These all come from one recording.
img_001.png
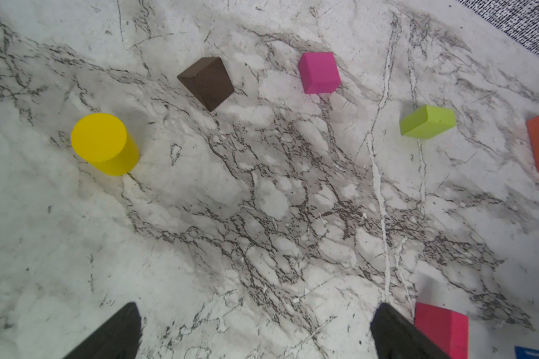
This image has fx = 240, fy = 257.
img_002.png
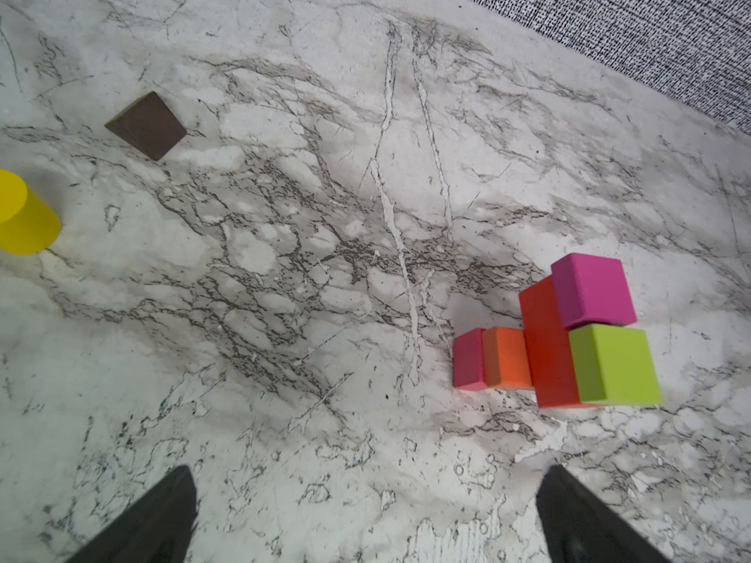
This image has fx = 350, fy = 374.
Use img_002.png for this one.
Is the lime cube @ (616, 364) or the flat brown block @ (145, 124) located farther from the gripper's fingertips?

flat brown block

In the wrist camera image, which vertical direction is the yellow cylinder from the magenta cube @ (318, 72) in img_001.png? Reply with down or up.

down

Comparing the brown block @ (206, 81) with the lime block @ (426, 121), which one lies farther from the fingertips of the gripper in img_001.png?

lime block

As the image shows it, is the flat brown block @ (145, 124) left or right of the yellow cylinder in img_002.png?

right

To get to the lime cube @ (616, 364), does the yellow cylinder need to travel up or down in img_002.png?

down

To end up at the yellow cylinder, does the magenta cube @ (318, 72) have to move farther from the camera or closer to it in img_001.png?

closer

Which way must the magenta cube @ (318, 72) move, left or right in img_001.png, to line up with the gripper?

left

